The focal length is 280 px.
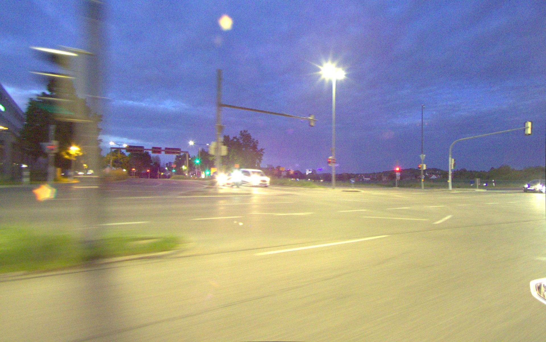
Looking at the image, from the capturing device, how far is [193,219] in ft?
27.4

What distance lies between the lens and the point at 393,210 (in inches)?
480

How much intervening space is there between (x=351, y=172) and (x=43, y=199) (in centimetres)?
2193

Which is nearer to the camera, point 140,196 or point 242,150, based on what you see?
point 140,196

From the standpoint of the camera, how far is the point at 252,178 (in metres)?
29.1

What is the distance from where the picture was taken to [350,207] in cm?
1255

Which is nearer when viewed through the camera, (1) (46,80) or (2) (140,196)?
(1) (46,80)

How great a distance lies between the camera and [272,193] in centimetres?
1878

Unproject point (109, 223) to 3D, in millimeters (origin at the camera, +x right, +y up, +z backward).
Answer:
(-4440, -1285, -7486)

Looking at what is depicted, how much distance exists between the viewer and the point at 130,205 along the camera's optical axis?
447 inches

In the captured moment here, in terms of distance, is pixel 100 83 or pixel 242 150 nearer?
pixel 100 83

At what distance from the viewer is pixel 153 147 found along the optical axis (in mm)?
70481

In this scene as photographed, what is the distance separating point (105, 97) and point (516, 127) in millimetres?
34908

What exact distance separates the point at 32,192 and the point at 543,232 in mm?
21192

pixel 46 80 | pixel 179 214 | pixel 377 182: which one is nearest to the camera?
pixel 46 80

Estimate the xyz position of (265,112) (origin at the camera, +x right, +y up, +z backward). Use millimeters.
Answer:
(-694, 4355, -20979)

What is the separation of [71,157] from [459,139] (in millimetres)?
46997

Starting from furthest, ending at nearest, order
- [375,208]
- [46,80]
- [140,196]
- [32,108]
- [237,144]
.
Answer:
[237,144], [32,108], [140,196], [375,208], [46,80]

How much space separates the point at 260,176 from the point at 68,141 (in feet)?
83.0

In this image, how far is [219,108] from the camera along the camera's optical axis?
62.0 ft

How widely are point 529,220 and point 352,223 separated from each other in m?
7.00

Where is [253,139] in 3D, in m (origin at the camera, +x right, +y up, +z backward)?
(-5.09, 7.53, -65.89)

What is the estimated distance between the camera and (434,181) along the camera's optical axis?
45.6m
